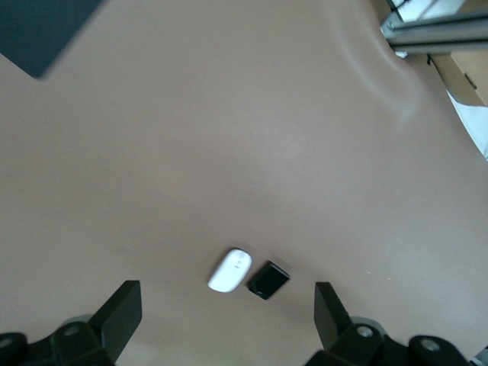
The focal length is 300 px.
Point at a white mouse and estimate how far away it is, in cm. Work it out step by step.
Pixel: (227, 276)
Endpoints: (217, 291), (244, 252)
Span in the image = √((244 − 217)² + (291 − 252)²) = 47 px
Actual span ≈ 10.6 cm
Distance = focal length × actual span / span in the image = 300 × 10.6 / 47 = 67.7 cm
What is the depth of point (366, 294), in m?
0.823
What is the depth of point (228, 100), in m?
0.521
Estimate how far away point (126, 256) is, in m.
0.579
